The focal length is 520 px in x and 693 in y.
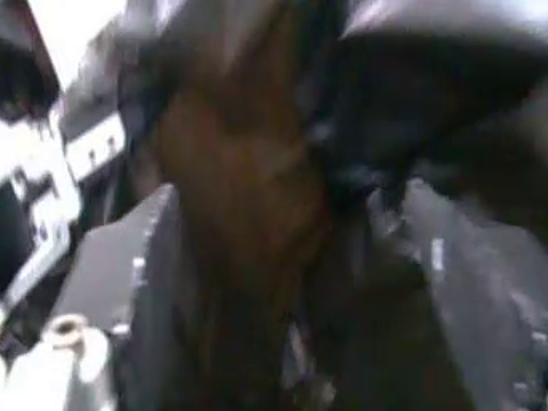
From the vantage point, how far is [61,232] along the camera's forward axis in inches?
7.60

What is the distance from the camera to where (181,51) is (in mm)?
228

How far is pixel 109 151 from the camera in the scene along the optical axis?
0.717 ft

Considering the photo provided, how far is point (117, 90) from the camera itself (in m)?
0.223

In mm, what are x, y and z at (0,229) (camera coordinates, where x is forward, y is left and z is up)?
(170, 93, -6)

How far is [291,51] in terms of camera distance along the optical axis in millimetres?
230

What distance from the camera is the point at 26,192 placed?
0.179 metres

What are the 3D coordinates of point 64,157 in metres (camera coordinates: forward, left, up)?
(0.196, 0.081, 0.014)

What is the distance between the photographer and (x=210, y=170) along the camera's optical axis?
9.89 inches

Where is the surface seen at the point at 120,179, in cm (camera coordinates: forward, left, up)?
(22.9, 6.9, 0.9)

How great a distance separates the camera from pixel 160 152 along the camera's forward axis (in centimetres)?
24.7

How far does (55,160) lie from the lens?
0.625ft
